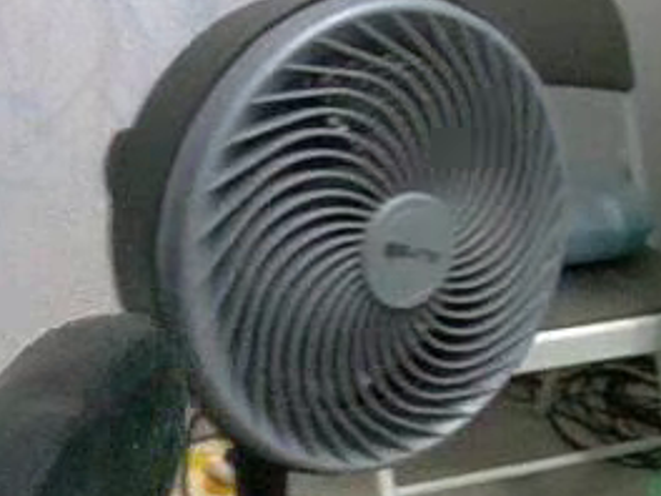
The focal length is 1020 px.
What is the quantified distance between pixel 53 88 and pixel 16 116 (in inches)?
2.09

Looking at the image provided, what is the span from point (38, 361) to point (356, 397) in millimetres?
481

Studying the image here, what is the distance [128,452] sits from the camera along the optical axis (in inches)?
3.43

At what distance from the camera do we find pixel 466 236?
57.9 cm

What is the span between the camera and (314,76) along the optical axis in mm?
504

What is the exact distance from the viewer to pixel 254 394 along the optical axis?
52.2 cm

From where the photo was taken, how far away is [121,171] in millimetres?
535

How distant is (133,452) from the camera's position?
8.9cm

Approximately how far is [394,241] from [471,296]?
0.075 m

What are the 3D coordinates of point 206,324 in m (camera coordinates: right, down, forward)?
(-0.058, 0.037, 0.493)

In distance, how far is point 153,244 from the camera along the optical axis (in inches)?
19.36

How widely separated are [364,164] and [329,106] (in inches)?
1.40

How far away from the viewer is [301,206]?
1.697 ft

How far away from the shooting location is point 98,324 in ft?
0.319

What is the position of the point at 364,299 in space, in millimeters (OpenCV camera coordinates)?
(19, 28, 544)

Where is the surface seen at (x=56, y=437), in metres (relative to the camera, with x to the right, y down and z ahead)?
(-0.019, 0.014, 0.074)
